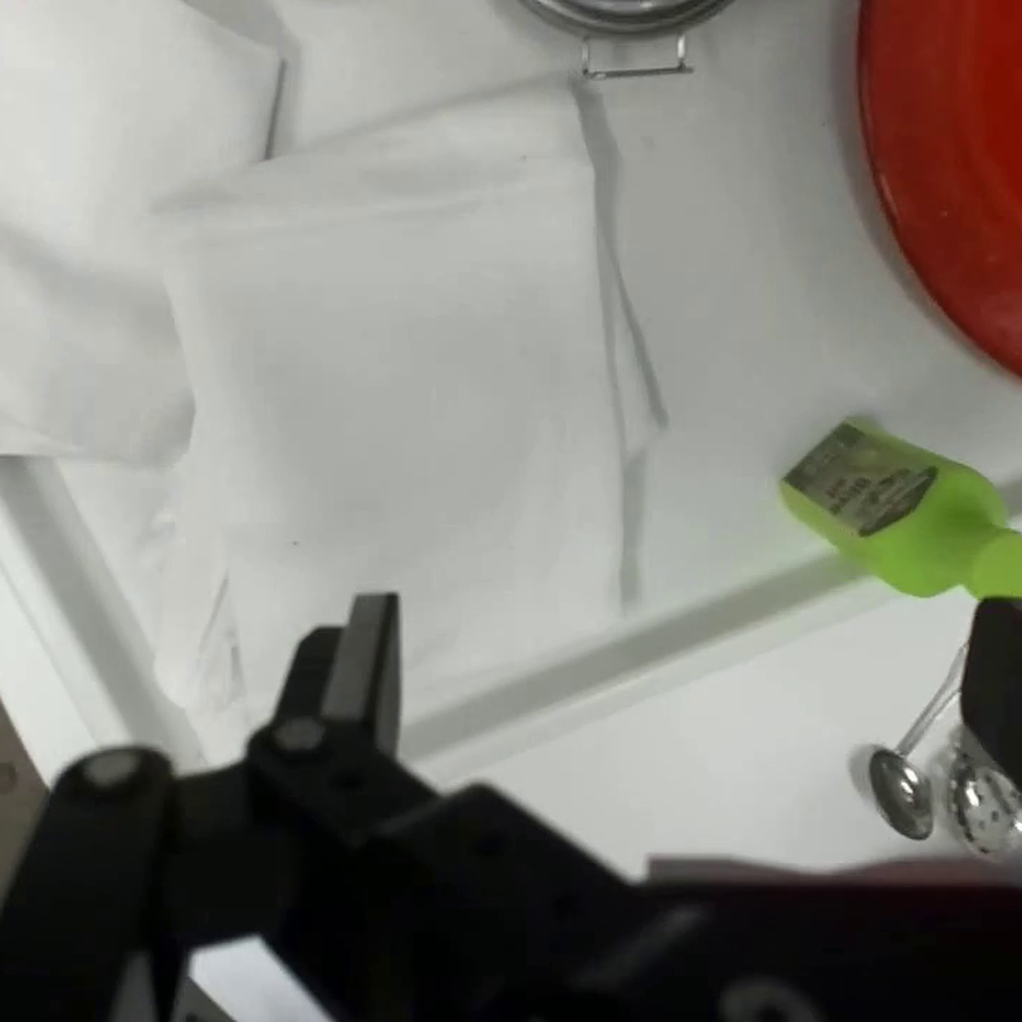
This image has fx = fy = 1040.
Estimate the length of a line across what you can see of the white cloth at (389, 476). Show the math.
True span: about 20.0 cm
Endpoints: (309, 150), (444, 695)
Span in pixels = sqrt((444 - 309)^2 + (695 - 150)^2) = 561 px
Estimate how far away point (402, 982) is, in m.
0.098
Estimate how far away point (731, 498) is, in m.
0.396
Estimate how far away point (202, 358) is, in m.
0.319
